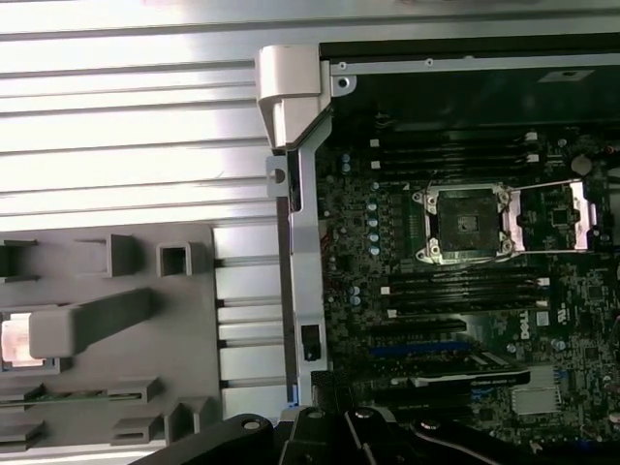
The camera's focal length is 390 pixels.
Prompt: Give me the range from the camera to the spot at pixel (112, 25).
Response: Estimated at 38.6 cm.

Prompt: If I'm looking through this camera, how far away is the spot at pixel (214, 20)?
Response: Maybe 38.8 cm.

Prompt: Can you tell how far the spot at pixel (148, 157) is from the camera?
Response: I'd say 38.3 cm.

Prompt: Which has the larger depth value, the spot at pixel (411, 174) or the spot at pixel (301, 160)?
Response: Looks like the spot at pixel (411, 174).

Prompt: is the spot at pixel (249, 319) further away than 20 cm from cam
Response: yes

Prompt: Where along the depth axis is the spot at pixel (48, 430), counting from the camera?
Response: Around 36.5 cm.

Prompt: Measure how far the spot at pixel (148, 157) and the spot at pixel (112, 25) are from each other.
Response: Roughly 14.0 cm in a straight line.

